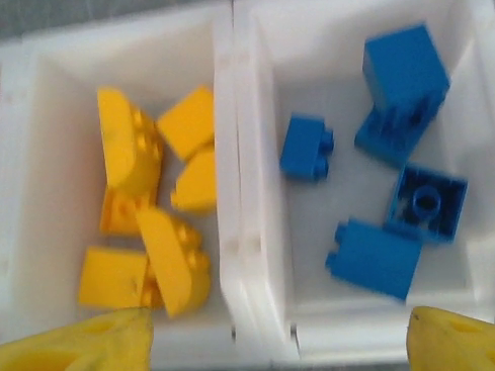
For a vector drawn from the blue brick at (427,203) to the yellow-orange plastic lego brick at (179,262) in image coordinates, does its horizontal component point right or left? Left
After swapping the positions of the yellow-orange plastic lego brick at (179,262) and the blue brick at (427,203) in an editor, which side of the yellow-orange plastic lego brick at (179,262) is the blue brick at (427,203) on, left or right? Left
